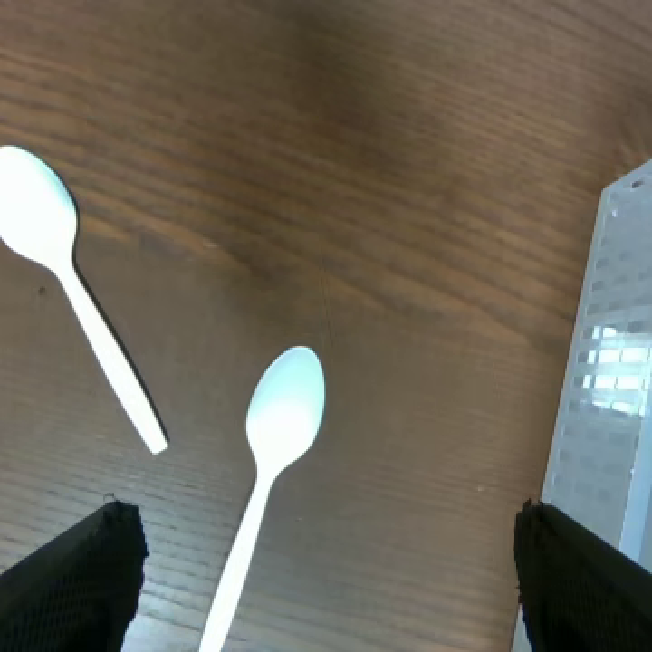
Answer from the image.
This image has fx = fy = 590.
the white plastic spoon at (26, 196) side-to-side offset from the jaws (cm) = left by 14.6
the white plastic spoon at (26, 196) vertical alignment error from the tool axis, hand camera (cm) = up by 0.3
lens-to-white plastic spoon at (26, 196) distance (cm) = 28.7
